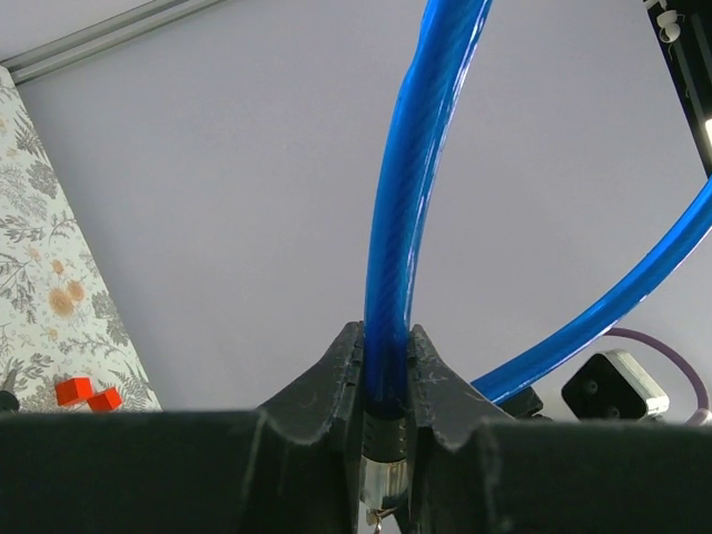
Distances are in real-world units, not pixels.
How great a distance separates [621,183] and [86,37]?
2.789 ft

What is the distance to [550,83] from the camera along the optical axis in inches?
28.36

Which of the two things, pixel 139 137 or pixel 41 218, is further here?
pixel 139 137

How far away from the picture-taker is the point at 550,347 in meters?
0.14

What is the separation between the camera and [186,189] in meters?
0.77

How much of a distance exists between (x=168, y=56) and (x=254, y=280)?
37.1 centimetres

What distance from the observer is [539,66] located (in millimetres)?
719

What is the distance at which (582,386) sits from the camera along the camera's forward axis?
0.27 meters

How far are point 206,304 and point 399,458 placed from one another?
2.320 ft

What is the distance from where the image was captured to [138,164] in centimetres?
77.4

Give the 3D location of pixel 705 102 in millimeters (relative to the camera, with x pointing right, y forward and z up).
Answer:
(1654, 2132, 777)

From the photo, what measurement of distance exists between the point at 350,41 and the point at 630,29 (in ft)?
1.42

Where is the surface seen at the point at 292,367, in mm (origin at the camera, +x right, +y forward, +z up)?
(-102, 785, -164)

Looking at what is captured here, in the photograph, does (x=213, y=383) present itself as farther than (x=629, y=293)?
Yes

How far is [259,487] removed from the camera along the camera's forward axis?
4.1cm

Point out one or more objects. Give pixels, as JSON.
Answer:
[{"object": "blue cable", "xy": [406, 189]}]

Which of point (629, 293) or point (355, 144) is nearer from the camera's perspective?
point (629, 293)

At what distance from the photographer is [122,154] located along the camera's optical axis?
774 mm
